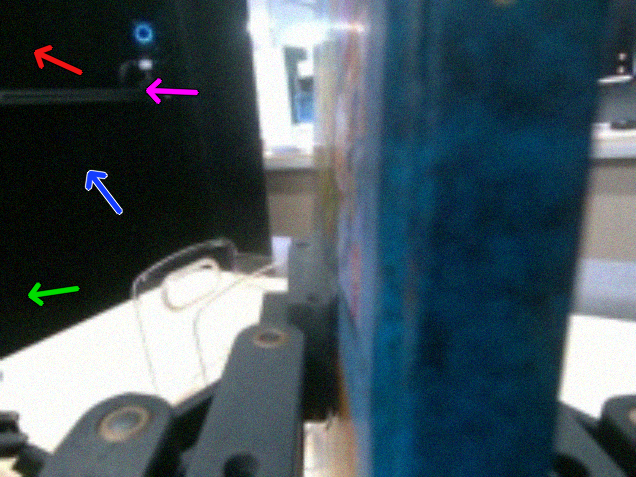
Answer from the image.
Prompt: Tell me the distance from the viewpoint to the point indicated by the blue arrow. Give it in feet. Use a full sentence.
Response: The distance between the lens and the point indicated by the blue arrow is 4.8 ft.

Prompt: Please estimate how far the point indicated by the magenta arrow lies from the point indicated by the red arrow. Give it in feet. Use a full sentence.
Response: In the real scene, the point indicated by the magenta arrow and the point indicated by the red arrow are separated by 1.2 ft, point to point.

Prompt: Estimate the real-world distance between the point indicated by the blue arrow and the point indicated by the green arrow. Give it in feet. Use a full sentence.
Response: The segment joining the point indicated by the blue arrow and the point indicated by the green arrow has a length of 1.5 ft.

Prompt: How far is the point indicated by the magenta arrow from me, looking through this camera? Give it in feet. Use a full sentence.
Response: From the look of it, the point indicated by the magenta arrow is 5.2 ft from the camera.

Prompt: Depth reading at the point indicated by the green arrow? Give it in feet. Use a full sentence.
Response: In this image, the depth of the point indicated by the green arrow is roughly 4.4 ft.

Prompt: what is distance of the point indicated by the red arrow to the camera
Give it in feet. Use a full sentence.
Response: Along the camera's viewing axis, the point indicated by the red arrow is 4.3 ft out.

